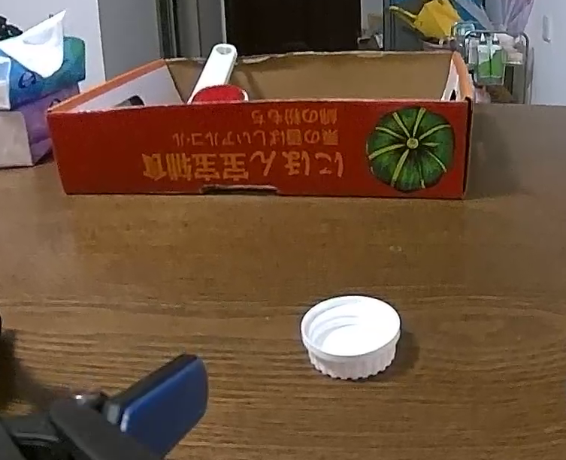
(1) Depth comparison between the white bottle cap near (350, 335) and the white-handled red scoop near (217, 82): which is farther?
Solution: Comparing the white bottle cap near (350, 335) with the white-handled red scoop near (217, 82), the object at greater depth is the white-handled red scoop.
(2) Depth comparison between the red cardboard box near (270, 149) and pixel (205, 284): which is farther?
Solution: Comparing the red cardboard box near (270, 149) with pixel (205, 284), the object at greater depth is the red cardboard box near (270, 149).
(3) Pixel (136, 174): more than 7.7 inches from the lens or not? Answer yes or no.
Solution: yes
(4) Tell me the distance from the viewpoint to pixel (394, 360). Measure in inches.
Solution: Along the camera's viewing axis, pixel (394, 360) is 9.1 inches out.
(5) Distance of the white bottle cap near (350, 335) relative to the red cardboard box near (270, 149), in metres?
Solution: Measured in 3D, the distance from the red cardboard box near (270, 149) to the white bottle cap near (350, 335) is 0.189 metres.
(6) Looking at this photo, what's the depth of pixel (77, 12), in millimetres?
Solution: Pixel (77, 12) sits 2604 millimetres from the camera.
